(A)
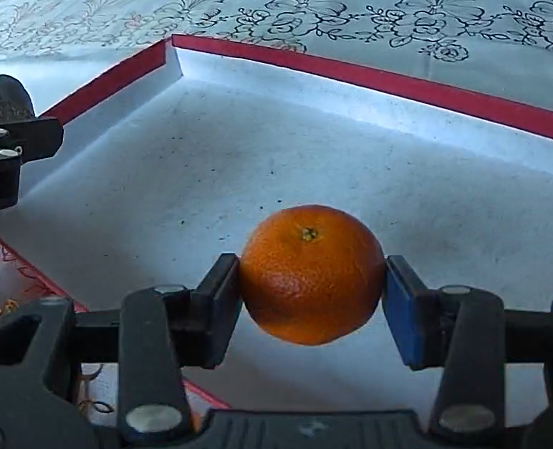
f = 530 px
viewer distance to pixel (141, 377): 7.1 centimetres
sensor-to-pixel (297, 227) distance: 13.6 centimetres
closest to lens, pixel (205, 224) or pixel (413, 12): pixel (205, 224)
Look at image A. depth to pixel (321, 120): 30.3 centimetres
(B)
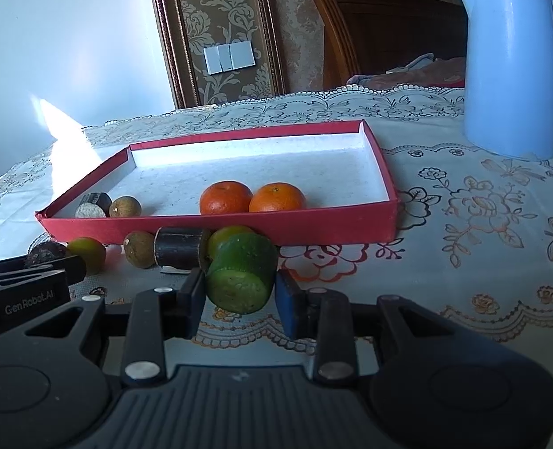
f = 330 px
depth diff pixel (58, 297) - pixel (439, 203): -11.8 centimetres
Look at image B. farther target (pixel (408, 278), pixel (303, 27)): pixel (303, 27)
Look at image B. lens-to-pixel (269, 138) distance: 38.2 centimetres
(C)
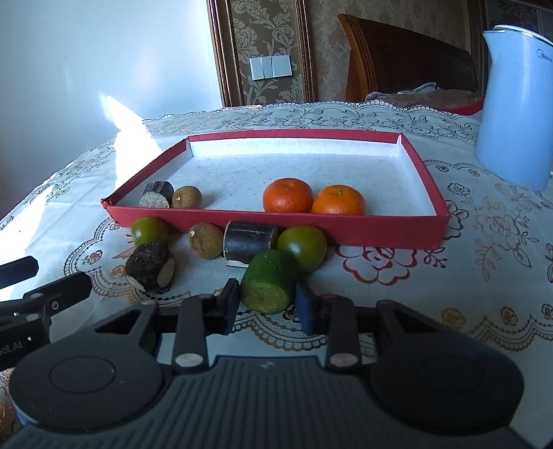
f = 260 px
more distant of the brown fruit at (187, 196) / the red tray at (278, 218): the brown fruit
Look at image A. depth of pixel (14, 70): 43.9 centimetres
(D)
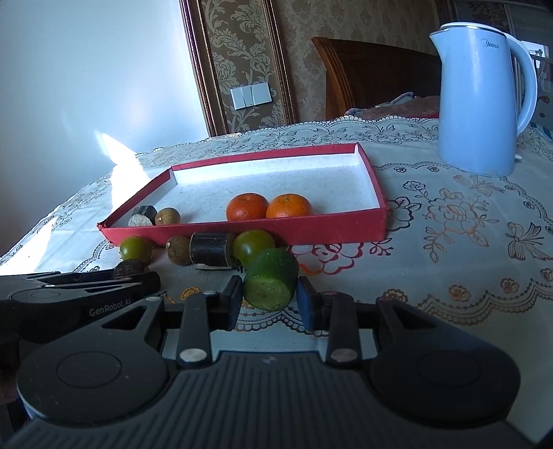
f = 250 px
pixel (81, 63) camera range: 63.5 centimetres
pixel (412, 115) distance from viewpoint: 102.4 centimetres
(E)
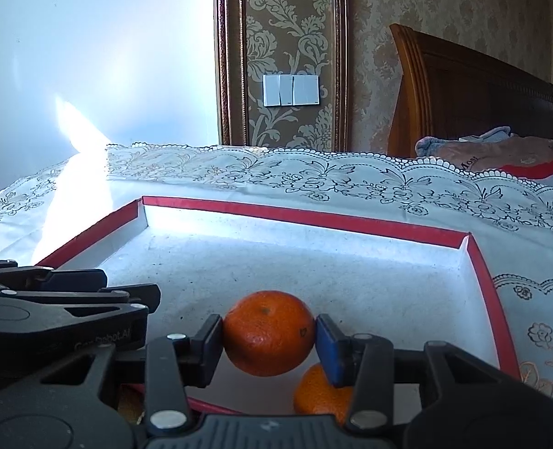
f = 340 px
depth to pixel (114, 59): 73.0 centimetres
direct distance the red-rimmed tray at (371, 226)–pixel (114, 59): 79.2 centimetres
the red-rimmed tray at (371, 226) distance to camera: 27.3 centimetres
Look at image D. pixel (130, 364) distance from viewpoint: 4.8 centimetres
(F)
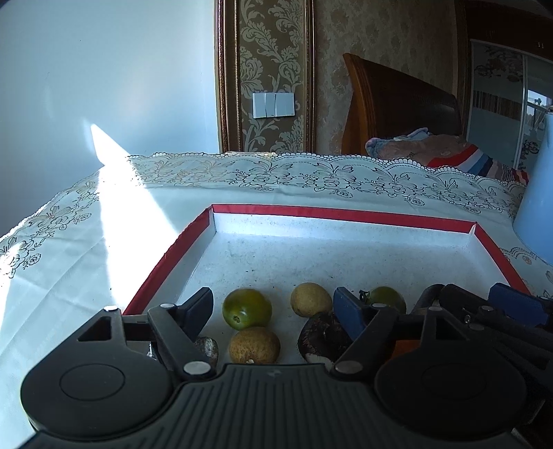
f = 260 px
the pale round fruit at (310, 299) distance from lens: 17.7 centimetres
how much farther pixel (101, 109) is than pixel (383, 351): 51.0 centimetres
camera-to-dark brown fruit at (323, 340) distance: 14.2 centimetres
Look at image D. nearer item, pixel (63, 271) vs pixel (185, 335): pixel (185, 335)
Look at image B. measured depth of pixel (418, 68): 121.6 centimetres
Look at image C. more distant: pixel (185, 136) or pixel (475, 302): pixel (185, 136)
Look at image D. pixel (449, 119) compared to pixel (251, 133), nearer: pixel (449, 119)
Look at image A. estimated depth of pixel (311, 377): 19.5 centimetres
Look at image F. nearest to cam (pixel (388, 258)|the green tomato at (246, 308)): the green tomato at (246, 308)
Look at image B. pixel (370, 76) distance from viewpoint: 120.1 centimetres
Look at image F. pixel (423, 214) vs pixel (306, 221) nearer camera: pixel (306, 221)
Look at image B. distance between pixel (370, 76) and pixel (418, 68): 24.4 centimetres
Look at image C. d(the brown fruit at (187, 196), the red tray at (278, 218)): 10.4 centimetres
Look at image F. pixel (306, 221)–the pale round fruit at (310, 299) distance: 10.5 centimetres
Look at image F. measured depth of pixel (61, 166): 57.3 centimetres
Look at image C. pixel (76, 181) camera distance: 38.5 centimetres
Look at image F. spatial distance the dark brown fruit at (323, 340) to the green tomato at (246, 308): 5.2 centimetres
